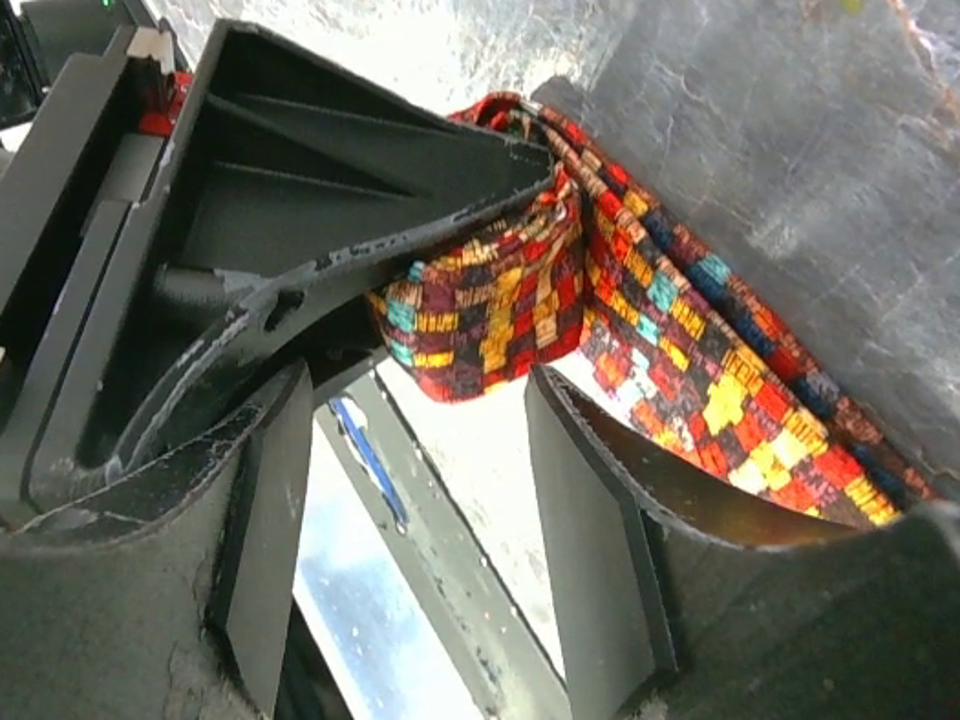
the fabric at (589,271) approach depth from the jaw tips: 2.9cm.
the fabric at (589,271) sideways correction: Right by 3.9cm.
